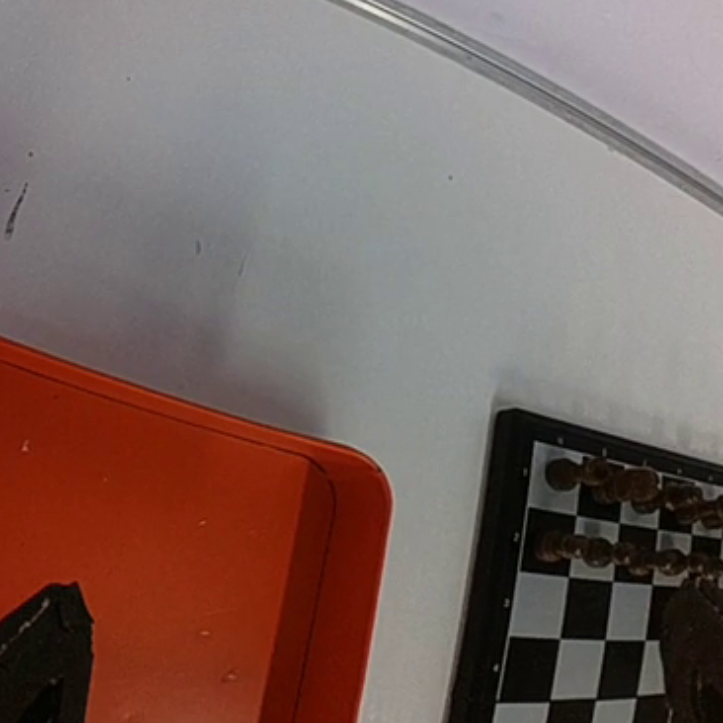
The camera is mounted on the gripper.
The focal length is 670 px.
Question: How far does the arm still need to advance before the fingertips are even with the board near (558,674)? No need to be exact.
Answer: 0.11 meters

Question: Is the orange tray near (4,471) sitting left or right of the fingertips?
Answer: Left

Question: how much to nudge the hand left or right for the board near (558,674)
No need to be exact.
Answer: Right by 0.09 meters

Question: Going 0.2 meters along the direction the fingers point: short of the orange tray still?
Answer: No

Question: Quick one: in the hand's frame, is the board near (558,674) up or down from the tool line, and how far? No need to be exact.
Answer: Down by 0.20 meters

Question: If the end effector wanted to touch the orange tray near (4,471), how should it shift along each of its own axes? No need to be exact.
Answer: Left by 0.14 meters, then down by 0.07 meters, then forward by 0.11 meters

